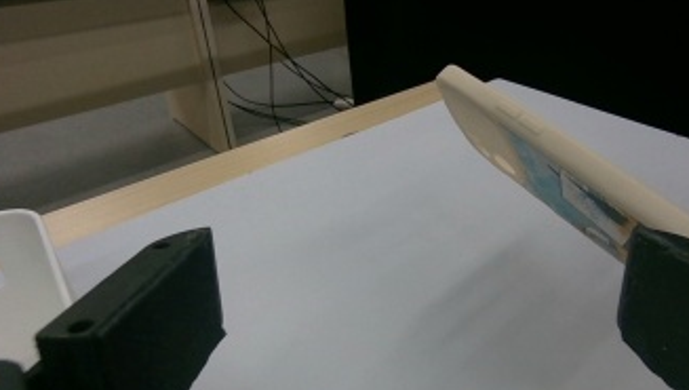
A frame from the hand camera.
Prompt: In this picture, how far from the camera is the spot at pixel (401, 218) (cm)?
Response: 39 cm

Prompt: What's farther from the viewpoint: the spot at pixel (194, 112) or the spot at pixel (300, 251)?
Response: the spot at pixel (194, 112)

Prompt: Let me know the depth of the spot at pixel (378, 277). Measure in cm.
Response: 34 cm

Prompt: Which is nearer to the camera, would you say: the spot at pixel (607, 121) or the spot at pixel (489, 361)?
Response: the spot at pixel (489, 361)

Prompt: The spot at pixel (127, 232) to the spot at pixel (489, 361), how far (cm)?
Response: 38 cm

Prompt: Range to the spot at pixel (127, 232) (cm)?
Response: 48 cm

